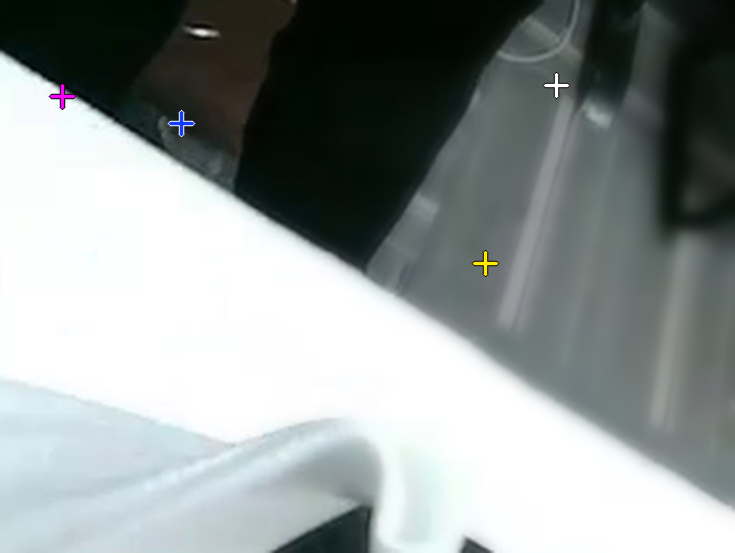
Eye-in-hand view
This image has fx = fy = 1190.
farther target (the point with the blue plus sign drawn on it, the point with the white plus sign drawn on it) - the point with the white plus sign drawn on it
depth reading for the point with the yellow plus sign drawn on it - 1.5 m
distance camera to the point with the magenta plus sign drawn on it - 0.3 m
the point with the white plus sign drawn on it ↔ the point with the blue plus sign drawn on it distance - 0.7 m
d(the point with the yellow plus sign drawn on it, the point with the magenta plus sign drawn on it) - 1.2 m
